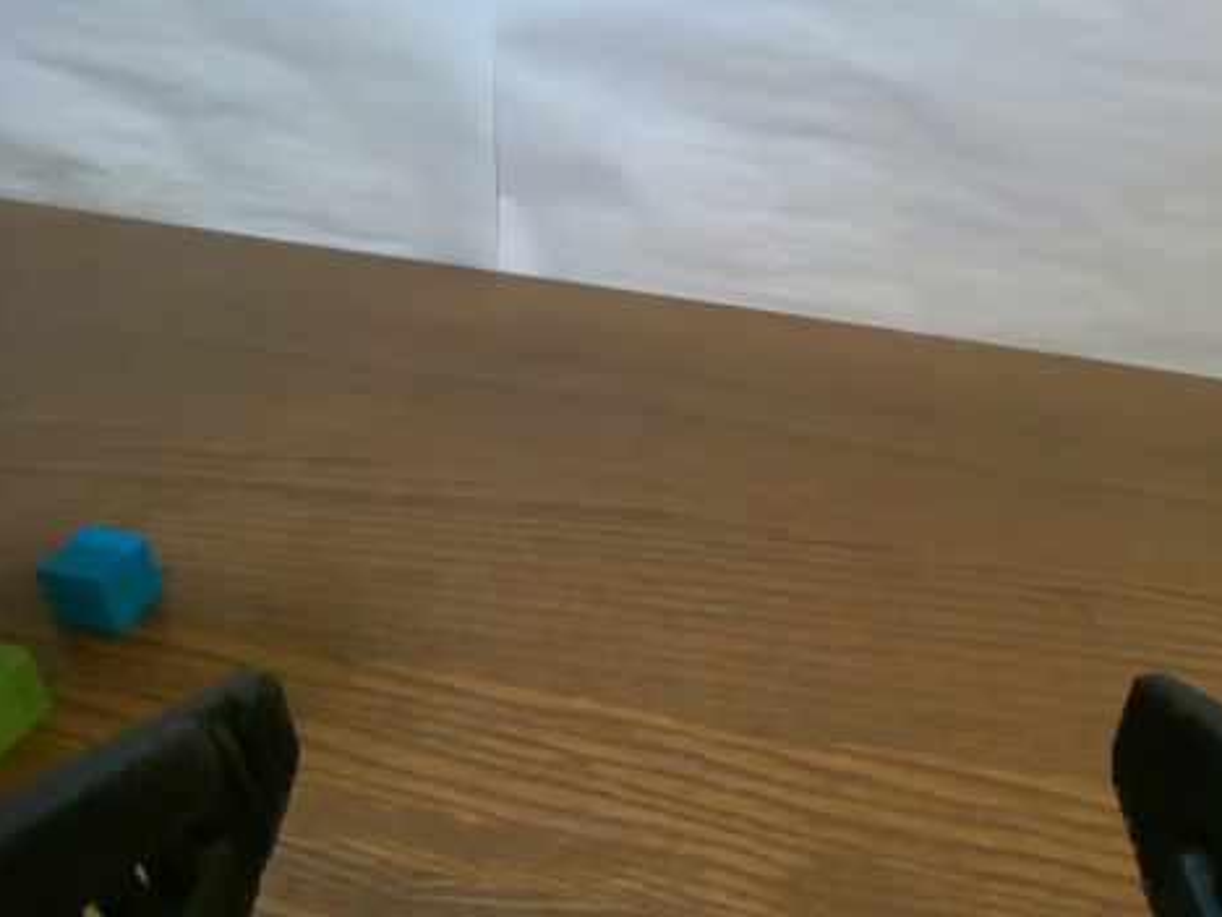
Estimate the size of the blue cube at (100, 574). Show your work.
Physical span ≈ 4.1 cm
Edge pixels: (100, 526), (100, 633)
Span in the image = 633 − 526 = 107 px
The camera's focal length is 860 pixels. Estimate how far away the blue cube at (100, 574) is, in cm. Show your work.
Distance = focal length × physical span / span in the image = 860 × 4.1 / 107 = 33.0 cm
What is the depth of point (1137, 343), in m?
0.608
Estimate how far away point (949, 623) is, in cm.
37.1
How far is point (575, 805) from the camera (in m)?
0.280
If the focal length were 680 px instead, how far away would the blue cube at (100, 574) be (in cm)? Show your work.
Distance = focal length × physical span / span in the image = 680 × 4.1 / 107 = 26.1 cm
